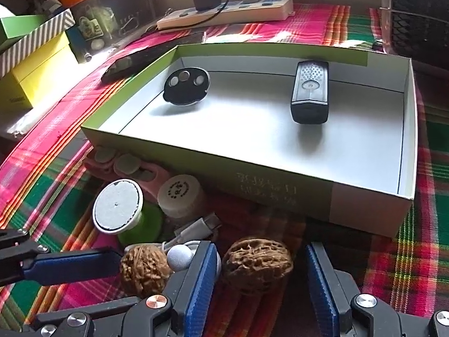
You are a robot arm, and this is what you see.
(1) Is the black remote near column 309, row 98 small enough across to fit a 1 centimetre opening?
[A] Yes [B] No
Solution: [B] No
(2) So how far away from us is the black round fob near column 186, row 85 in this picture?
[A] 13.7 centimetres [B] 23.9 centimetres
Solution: [B] 23.9 centimetres
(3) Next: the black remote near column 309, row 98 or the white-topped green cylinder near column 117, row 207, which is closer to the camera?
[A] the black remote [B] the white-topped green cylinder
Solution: [B] the white-topped green cylinder
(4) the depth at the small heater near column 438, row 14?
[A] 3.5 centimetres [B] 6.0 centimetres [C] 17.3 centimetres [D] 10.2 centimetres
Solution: [C] 17.3 centimetres
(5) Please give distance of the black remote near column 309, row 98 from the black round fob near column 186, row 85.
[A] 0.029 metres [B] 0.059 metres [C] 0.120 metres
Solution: [C] 0.120 metres
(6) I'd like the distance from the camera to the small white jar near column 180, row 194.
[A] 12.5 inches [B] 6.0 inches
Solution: [B] 6.0 inches
